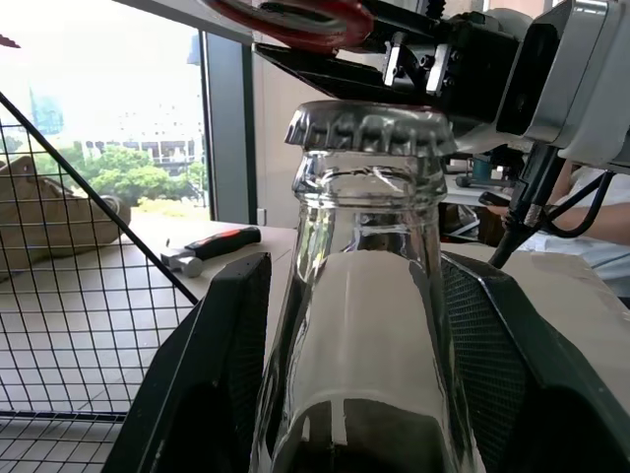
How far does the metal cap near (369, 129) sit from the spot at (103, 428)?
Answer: 9.2 inches
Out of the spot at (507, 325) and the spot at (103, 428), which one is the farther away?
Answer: the spot at (103, 428)
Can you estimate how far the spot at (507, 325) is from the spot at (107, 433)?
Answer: 9.2 inches
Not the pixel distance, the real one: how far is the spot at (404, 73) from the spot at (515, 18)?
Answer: 1.7 inches
